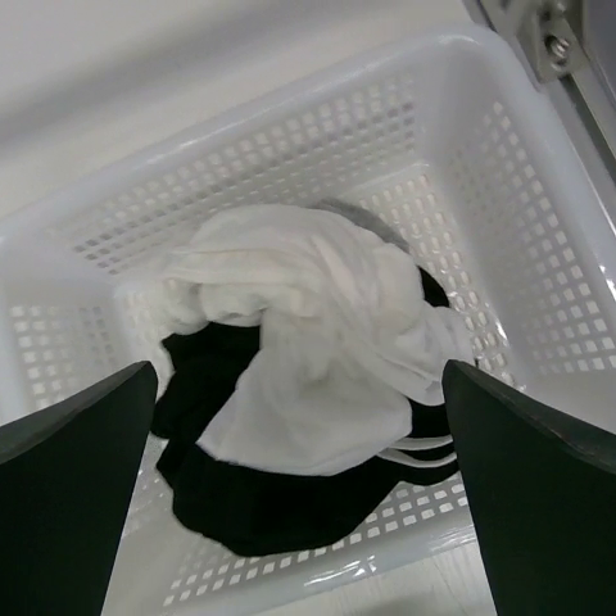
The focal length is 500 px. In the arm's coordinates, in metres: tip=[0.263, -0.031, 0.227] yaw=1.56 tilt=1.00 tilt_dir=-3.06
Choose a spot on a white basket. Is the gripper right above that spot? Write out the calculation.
White basket: pixel (430, 131)
Going straight down, the gripper lands at: (327, 372)
Gap right in the image ≈ 0.064 m
Gap up in the image ≈ 0.165 m
Image right, in the arm's axes = (cos(yaw), sin(yaw)) = (cos(1.56), sin(1.56)) = (0.011, 1.000)
Image up, in the arm's axes = (-sin(yaw), cos(yaw)) = (-1.000, 0.011)
Move = gap right × image right + gap up × image up = 0.064 × (0.011, 1.000) + 0.165 × (-1.000, 0.011) = (-0.164, 0.066) m
Target = tip + move = (0.263, -0.031) + (-0.164, 0.066) = (0.099, 0.035) m
Length of the move = √((-0.164)² + 0.066²) = 0.177 m
Lined up (within 0.02 m)? 0.177 ≥ 0.02, so no
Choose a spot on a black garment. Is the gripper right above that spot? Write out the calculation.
Black garment: pixel (258, 512)
Going straight down, the gripper lands at: (327, 372)
Gap right in the image ≈ -0.040 m
Gap up in the image ≈ -0.074 m
Image right, in the arm's axes = (cos(yaw), sin(yaw)) = (cos(1.56), sin(1.56)) = (0.011, 1.000)
Image up, in the arm's axes = (-sin(yaw), cos(yaw)) = (-1.000, 0.011)
Move = gap right × image right + gap up × image up = -0.040 × (0.011, 1.000) + (-0.074) × (-1.000, 0.011) = (0.074, -0.041) m
Target = tip + move = (0.263, -0.031) + (0.074, -0.041) = (0.337, -0.072) m
Length of the move = √(0.074² + (-0.041)²) = 0.085 m
Lined up (within 0.02 m)? 0.085 ≥ 0.02, so no
